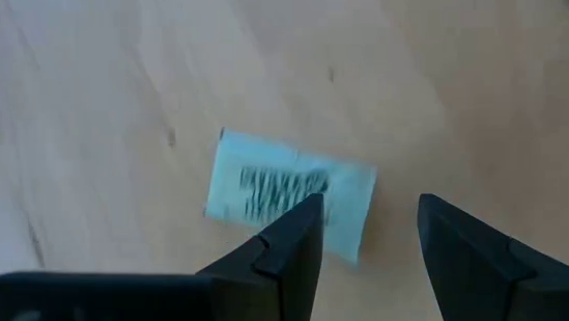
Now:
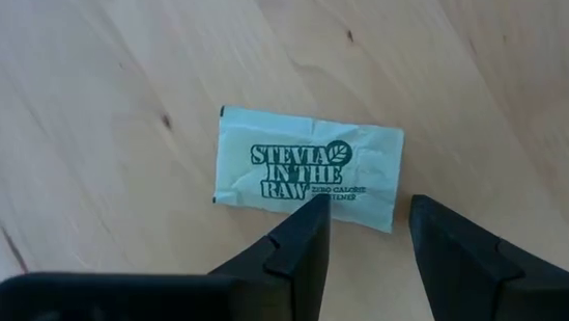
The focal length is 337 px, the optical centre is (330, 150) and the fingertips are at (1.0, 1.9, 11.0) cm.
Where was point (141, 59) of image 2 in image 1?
[157, 83]
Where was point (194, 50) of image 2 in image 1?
[201, 78]
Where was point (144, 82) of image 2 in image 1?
[157, 103]
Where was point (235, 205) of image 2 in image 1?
[222, 219]
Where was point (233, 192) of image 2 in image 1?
[222, 207]
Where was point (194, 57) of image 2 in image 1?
[201, 84]
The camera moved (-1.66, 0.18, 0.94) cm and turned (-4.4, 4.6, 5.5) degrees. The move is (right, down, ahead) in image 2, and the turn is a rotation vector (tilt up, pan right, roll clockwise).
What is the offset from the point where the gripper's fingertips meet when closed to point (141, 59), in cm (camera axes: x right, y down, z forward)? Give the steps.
Match in image 1: (157, 83)
Lens distortion: small
Without the rotation = (157, 83) rotated by (4.4, -4.6, -5.5) degrees = (110, 71)
Shift in x = 110 − 141 = -31 px
Pixels from centre = 110 − 330 = -220 px
Depth = (focal length × move right − pixels from centre × move ahead) ÷ shift = (337 × (-1.66) − (-220) × 0.94) ÷ (-31) = (-559.42 − (-206.8)) ÷ (-31) = -352.62 ÷ (-31) = 11.4 cm
Right of the camera = (x − centre x) × depth ÷ focal length = (141 − 330) × 11.4 ÷ 337 = -6.4 cm
Down from the camera = (y − centre y) × depth ÷ focal length = (59 − 150) × 11.4 ÷ 337 = -3.1 cm
Offset = (right, down, depth) − fingertips = (-6.4, -3.1, 11.4) − (1.0, 1.9, 11.0) = (-7.4, -5.0, 0.4) cm
Is that point where the fingertips would close? no
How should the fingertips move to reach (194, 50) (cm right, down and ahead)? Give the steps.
Match in image 1: (201, 78)
Lens distortion: small
Without the rotation = (201, 78) rotated by (4.4, -4.6, -5.5) degrees = (158, 62)
Shift in x = 158 − 194 = -36 px
Pixels from centre = 158 − 330 = -172 px
Depth = (focal length × move right − pixels from centre × move ahead) ÷ shift = (337 × (-1.66) − (-172) × 0.94) ÷ (-36) = (-559.42 − (-161.68)) ÷ (-36) = -397.74 ÷ (-36) = 11.0 cm
Right of the camera = (x − centre x) × depth ÷ focal length = (194 − 330) × 11.0 ÷ 337 = -4.4 cm
Down from the camera = (y − centre y) × depth ÷ focal length = (50 − 150) × 11.0 ÷ 337 = -3.3 cm
Offset = (right, down, depth) − fingertips = (-4.4, -3.3, 11.0) − (1.0, 1.9, 11.0) = (-5.4, -5.2, 0.0) cm
Is that point where the fingertips would close? no
